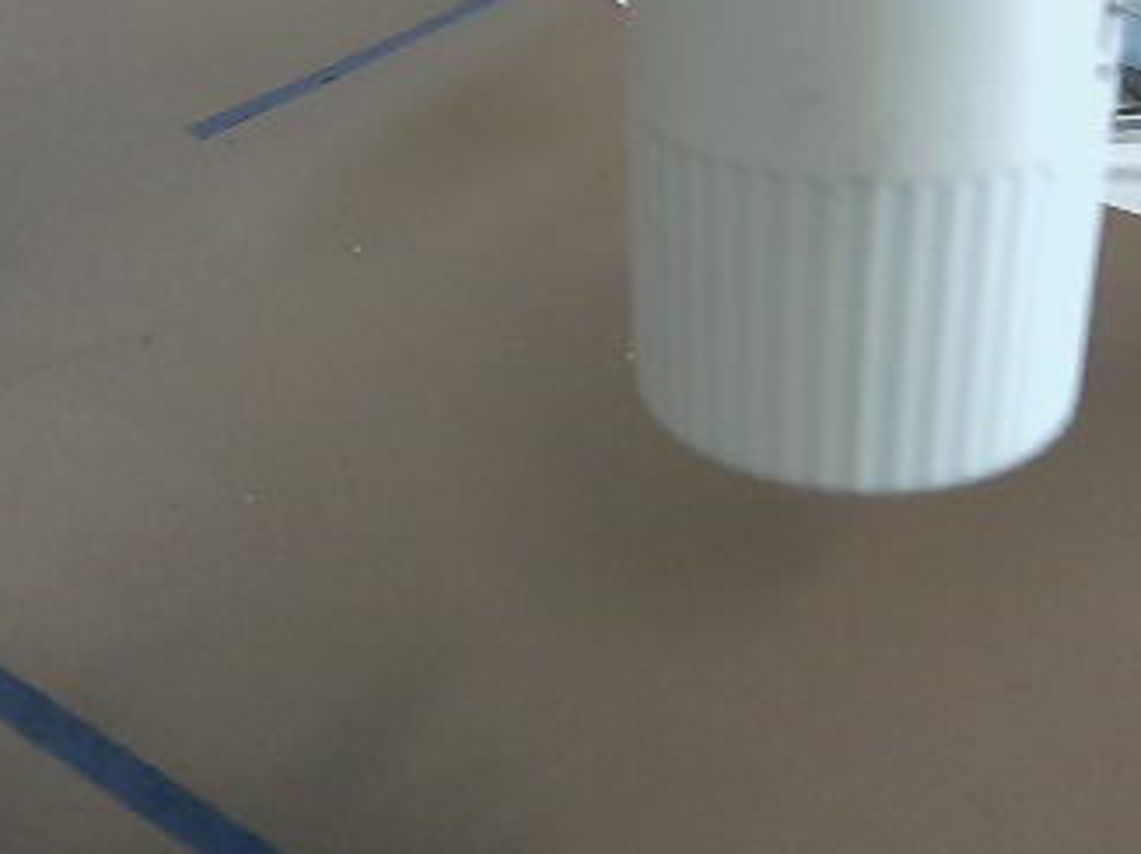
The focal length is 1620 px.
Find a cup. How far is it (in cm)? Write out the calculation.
Pixel: (932, 232)
Endpoints: (631, 147), (1104, 147)
Size in the image = 1104 - 631 = 473 px
Actual size ~ 8.7 cm
Distance = focal length * actual size / size in the image = 1620 * 8.7 / 473 = 29.8 cm
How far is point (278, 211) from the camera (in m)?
0.535
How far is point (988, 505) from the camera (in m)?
0.452
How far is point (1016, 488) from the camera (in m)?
0.460
